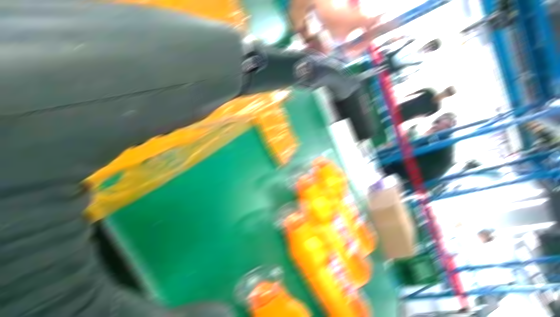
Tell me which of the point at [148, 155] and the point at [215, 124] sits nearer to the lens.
The point at [148, 155].
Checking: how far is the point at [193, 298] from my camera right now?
About 0.310 metres.
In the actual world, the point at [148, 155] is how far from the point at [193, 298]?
About 0.167 metres.
